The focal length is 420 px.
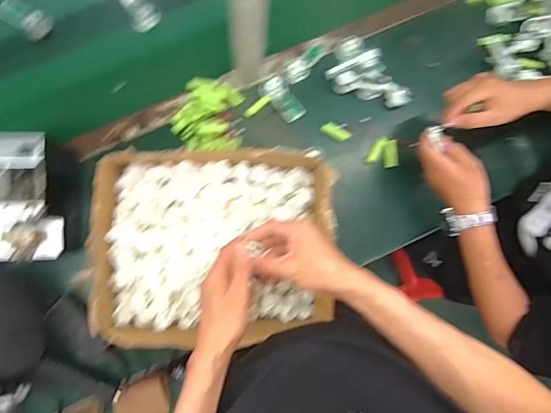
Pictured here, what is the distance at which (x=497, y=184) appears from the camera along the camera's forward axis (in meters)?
0.856

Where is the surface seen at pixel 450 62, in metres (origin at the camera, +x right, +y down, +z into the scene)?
(0.355, -0.292, 0.852)

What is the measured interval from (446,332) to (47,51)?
35.43 inches

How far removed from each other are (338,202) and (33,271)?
54.8cm

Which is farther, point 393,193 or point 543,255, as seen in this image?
point 393,193

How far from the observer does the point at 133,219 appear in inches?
27.90

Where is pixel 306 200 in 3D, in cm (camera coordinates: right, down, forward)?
(5.6, -1.1, 75.4)

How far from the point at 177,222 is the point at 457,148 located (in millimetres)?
470

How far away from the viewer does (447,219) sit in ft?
2.277

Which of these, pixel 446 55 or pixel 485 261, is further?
pixel 446 55

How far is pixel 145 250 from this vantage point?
0.685 m

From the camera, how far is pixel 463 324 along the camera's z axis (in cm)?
128.6

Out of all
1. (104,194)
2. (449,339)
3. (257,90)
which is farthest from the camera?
(257,90)

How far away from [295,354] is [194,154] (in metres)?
0.392

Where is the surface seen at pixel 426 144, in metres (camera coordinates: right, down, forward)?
(0.243, -0.100, 0.674)

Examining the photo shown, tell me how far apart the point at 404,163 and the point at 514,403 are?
0.492 metres

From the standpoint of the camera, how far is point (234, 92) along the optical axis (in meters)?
0.796

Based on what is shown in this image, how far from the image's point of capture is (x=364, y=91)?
0.800m

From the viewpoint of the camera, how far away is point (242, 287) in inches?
19.86

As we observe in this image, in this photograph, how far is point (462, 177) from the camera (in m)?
0.661

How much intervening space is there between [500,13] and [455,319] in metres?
0.881

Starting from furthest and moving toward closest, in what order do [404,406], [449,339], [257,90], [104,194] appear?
1. [257,90]
2. [104,194]
3. [449,339]
4. [404,406]

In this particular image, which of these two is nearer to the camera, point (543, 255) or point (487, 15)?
point (543, 255)
